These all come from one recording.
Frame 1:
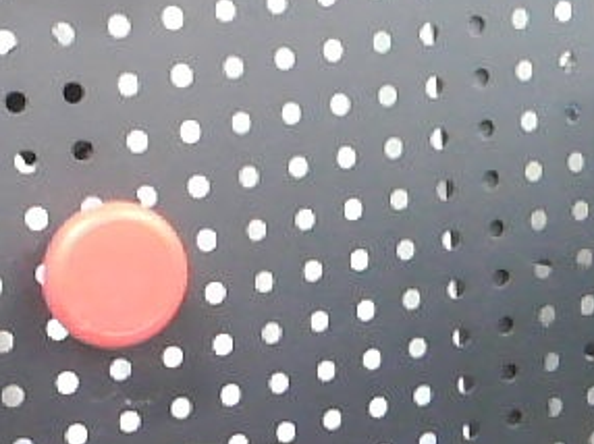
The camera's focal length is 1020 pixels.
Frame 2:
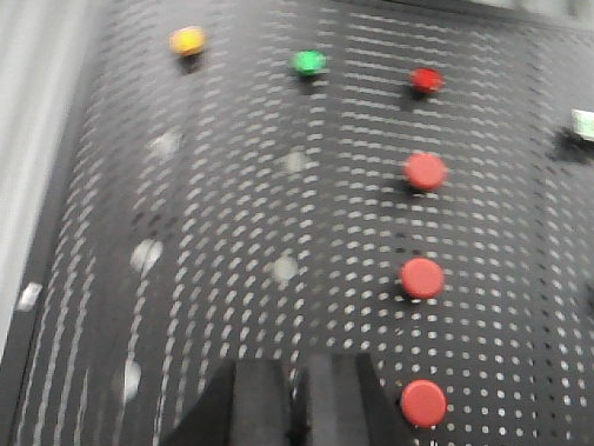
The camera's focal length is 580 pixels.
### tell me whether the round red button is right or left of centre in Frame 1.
Left.

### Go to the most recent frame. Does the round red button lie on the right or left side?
Right.

